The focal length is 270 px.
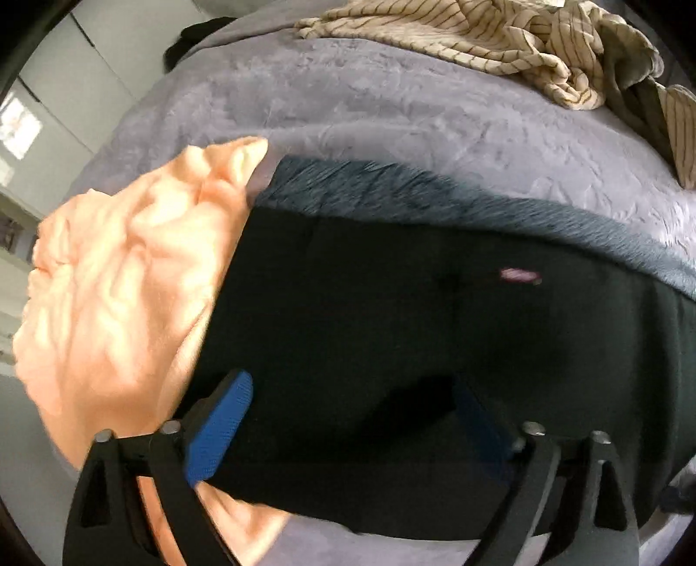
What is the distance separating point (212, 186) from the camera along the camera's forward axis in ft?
0.563

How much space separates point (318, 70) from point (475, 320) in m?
0.303

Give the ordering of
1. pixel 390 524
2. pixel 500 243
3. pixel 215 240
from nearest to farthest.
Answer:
1. pixel 390 524
2. pixel 500 243
3. pixel 215 240

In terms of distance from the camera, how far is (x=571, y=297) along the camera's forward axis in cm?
10.7

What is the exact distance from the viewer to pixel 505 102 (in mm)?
171

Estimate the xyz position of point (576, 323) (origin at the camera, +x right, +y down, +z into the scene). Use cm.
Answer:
(11.7, 1.4, 10.3)

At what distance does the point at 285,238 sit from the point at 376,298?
0.058 meters

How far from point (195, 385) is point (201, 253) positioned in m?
0.076

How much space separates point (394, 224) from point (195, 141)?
0.238 metres

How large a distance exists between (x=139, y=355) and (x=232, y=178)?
0.141m

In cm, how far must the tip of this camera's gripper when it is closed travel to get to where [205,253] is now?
10.6

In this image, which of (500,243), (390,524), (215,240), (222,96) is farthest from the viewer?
(222,96)

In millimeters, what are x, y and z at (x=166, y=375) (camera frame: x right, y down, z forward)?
(-103, 44, 121)

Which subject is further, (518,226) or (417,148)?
(417,148)

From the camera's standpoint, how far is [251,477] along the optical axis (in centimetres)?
10.2

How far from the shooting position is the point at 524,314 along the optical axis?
0.355 feet

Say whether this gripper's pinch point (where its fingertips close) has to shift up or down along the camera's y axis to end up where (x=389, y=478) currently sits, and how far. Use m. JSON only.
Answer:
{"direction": "down", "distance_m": 0.043}

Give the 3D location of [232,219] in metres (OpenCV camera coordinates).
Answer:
(-0.077, -0.051, 0.159)

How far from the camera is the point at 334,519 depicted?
0.306 feet

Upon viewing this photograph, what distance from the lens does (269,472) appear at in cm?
10.3

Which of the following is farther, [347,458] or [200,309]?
[200,309]

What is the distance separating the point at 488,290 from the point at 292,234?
0.337ft

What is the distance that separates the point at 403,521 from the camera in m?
0.089

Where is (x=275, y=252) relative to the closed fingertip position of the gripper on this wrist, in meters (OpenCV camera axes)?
(-0.039, -0.058, 0.006)

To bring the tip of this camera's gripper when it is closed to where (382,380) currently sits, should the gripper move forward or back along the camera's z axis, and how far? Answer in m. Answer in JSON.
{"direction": "back", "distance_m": 0.021}

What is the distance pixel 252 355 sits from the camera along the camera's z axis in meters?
0.120
